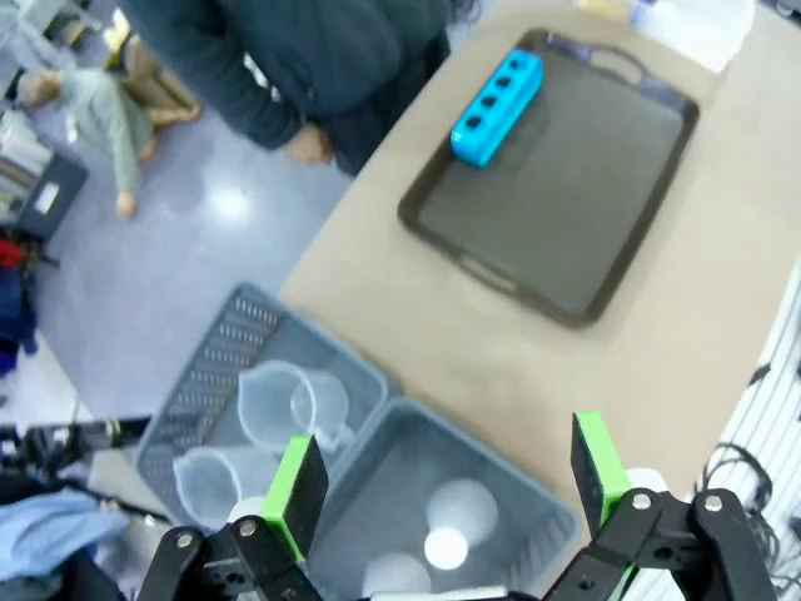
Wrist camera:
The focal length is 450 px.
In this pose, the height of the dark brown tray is 0.6 inches.
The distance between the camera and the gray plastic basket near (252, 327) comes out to 21.9 inches.
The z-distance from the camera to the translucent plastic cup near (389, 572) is 18.3 inches.
